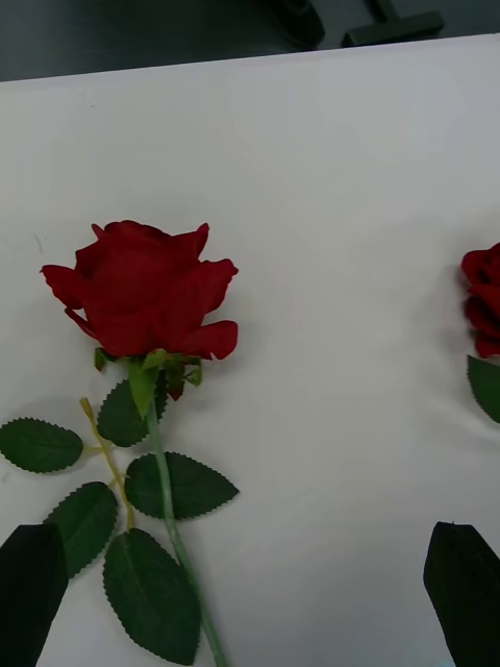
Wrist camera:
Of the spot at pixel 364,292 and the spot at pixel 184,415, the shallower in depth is the spot at pixel 184,415.
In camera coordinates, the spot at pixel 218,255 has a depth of 10 in.
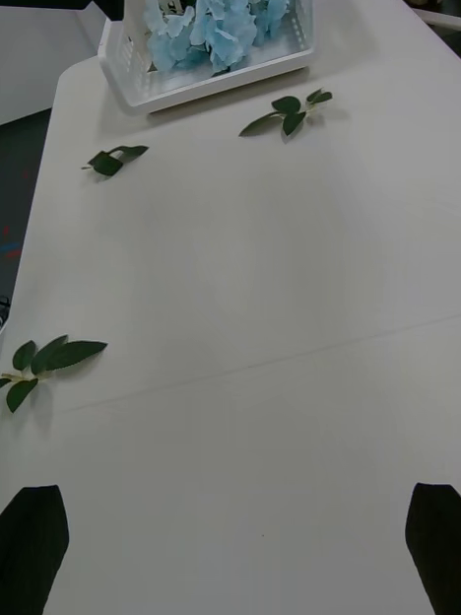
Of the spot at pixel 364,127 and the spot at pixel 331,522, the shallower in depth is the spot at pixel 331,522.
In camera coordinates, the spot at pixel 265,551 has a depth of 13 in.
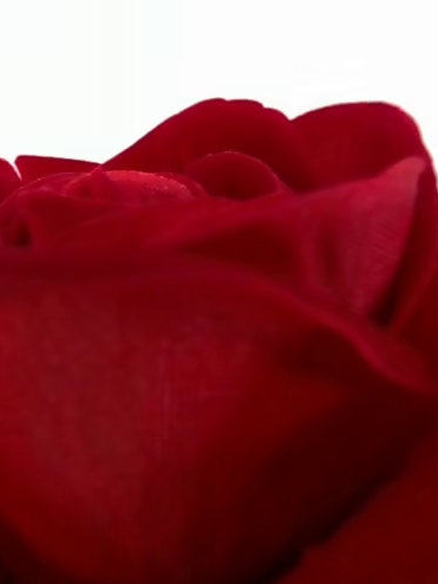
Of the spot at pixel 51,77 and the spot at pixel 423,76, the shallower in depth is the spot at pixel 51,77.
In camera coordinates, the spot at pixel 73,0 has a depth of 7 in.
